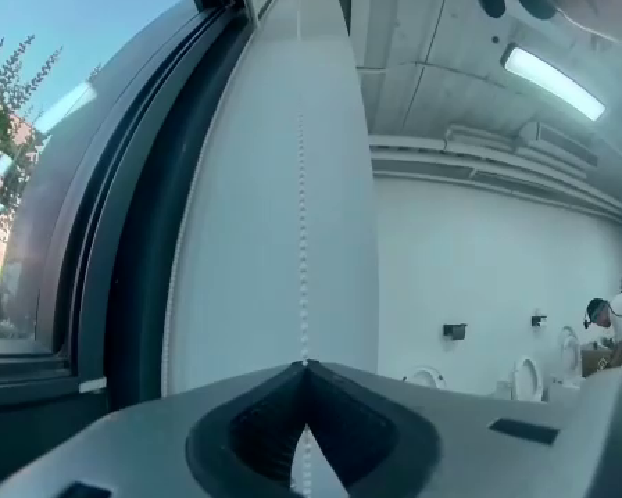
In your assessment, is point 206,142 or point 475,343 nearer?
point 206,142

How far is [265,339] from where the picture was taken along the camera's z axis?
0.197 meters

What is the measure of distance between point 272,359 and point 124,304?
6.50 inches

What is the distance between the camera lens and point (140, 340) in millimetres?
158

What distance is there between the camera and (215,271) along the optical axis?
0.216 meters

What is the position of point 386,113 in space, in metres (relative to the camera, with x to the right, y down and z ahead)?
(0.664, -1.192, 1.628)

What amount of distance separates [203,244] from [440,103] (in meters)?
2.105

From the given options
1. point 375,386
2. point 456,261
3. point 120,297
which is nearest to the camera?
point 375,386

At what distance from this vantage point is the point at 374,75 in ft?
4.284

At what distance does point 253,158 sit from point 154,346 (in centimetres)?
25.0

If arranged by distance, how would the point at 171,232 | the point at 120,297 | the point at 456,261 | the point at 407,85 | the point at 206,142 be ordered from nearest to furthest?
the point at 120,297 → the point at 171,232 → the point at 206,142 → the point at 407,85 → the point at 456,261

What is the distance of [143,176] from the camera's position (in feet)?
0.684

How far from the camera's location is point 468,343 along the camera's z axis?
4.790 ft

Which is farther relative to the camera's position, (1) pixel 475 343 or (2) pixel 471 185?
(2) pixel 471 185

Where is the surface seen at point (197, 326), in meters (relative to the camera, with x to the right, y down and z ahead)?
(-0.119, 0.081, 0.195)

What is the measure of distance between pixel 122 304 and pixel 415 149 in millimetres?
1976

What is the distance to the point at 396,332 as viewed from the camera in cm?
152.7

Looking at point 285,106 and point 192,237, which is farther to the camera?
point 285,106

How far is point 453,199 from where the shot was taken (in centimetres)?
185.9

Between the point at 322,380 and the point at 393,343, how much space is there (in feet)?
5.558

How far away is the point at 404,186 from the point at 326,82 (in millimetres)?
1865

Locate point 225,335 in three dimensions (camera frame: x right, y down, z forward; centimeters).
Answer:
(-8.8, 8.9, 19.6)

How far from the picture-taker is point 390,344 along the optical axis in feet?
4.919
